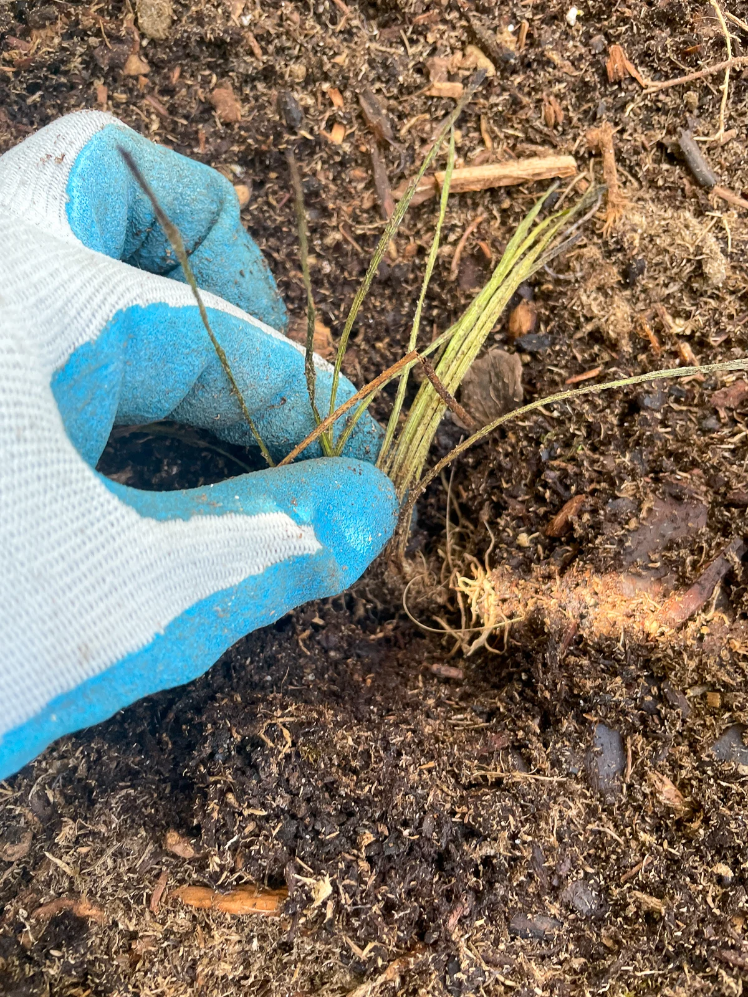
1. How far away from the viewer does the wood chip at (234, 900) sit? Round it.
I'd estimate 0.17 metres.
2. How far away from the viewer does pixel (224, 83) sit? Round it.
I'd estimate 0.21 metres.
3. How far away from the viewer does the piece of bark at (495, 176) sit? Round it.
I'd estimate 0.21 metres.
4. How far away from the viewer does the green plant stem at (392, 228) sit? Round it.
I'd estimate 0.16 metres.
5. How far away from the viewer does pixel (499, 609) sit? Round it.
I'd estimate 0.20 metres.
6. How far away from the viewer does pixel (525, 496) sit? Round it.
I'd estimate 0.20 metres.
